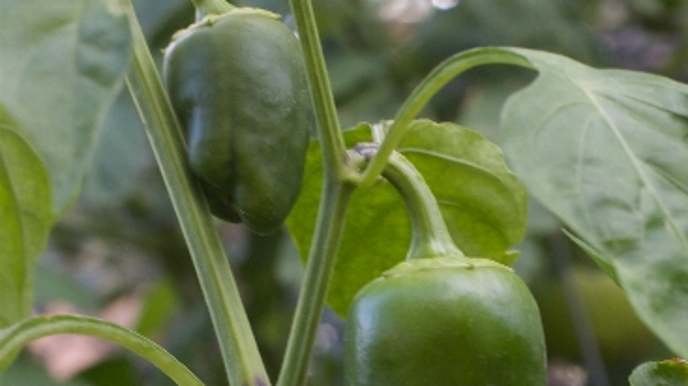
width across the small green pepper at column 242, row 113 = 2.3 centimeters
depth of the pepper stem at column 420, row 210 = 34.5 centimeters
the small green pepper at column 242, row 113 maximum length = 4.0 centimeters
